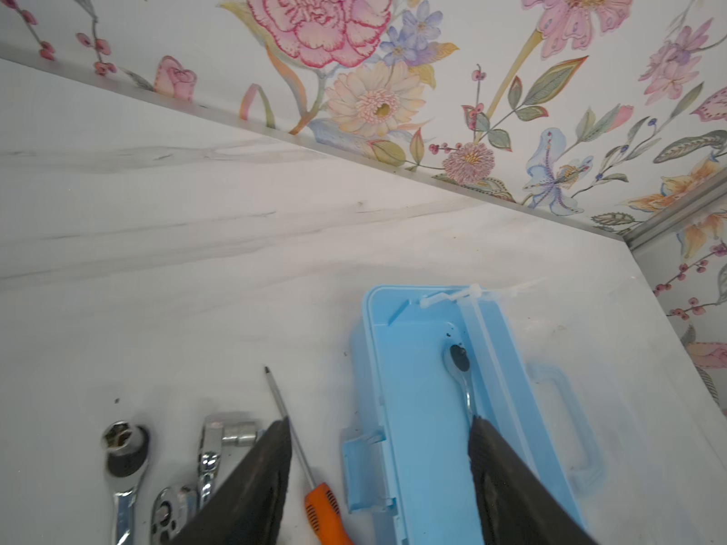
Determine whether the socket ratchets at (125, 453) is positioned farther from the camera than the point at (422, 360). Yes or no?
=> no
